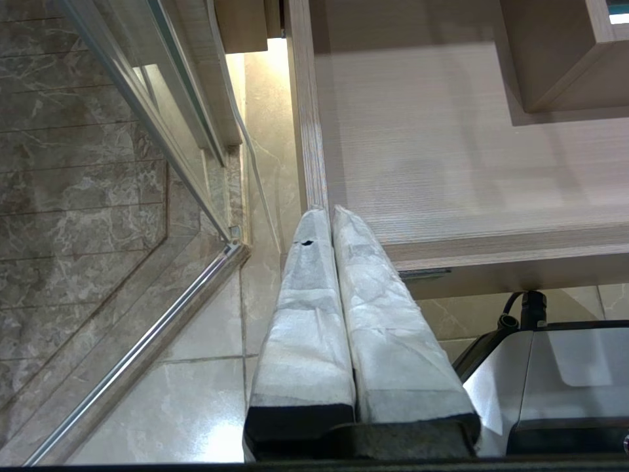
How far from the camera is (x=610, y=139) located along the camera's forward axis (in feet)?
0.944

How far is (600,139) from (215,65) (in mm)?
266

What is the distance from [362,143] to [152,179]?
0.237 meters

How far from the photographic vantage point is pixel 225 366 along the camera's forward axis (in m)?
0.386

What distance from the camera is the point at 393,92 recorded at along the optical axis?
29.6cm

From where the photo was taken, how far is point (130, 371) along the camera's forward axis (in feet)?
1.196

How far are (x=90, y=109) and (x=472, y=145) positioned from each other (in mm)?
373

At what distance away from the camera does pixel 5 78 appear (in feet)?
1.414

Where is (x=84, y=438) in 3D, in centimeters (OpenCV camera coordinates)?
(-20.1, 17.7, 35.8)

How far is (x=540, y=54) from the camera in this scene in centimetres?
26.7

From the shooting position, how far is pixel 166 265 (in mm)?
394

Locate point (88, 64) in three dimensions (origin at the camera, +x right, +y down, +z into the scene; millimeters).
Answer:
(-241, -182, 442)

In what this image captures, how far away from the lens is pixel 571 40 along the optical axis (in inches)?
9.43

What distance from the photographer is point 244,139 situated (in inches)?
17.16

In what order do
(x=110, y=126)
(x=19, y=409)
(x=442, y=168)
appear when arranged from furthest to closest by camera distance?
1. (x=110, y=126)
2. (x=19, y=409)
3. (x=442, y=168)

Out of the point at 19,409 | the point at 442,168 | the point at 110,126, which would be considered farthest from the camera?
the point at 110,126

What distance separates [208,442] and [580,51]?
386 millimetres

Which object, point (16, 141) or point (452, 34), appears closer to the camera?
point (452, 34)

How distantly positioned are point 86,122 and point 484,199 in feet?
1.266

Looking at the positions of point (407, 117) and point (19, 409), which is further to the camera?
point (19, 409)

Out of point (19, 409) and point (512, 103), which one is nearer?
point (512, 103)

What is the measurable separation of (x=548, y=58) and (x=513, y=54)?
3.9 cm

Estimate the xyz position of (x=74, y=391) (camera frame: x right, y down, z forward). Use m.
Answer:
(-0.210, 0.136, 0.358)
